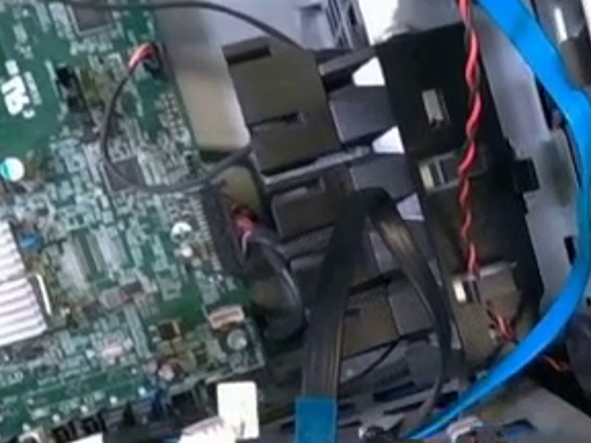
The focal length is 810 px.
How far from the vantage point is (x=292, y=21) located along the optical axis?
0.34 meters

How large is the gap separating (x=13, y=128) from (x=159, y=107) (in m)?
0.05

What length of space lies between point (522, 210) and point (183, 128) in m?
0.14

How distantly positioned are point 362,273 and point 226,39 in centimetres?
12.8

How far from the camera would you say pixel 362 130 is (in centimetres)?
24.8

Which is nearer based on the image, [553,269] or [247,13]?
[553,269]

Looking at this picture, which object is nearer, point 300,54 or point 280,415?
point 300,54

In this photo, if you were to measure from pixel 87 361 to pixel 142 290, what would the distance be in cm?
3.5

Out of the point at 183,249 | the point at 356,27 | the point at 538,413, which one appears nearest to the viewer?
the point at 538,413

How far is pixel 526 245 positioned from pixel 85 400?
185mm

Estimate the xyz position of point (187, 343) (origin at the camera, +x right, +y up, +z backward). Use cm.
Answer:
(-4.2, -4.9, -32.7)

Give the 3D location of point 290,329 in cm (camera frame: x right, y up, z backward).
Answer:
(-0.2, -4.3, -32.4)

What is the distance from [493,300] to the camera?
24.3 centimetres

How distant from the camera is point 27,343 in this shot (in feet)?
1.07

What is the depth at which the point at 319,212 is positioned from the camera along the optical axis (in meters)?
0.25

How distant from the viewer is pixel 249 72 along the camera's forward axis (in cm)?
25.1

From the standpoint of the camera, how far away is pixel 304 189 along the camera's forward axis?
0.832ft

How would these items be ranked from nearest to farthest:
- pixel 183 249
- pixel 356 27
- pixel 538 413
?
pixel 538 413 → pixel 356 27 → pixel 183 249

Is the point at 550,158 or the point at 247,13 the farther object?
the point at 247,13

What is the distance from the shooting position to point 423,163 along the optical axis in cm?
24.3

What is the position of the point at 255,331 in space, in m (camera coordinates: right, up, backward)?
(-0.016, -0.044, -0.327)

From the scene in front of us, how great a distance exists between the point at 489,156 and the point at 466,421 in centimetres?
8.0

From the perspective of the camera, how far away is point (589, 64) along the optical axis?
0.593ft
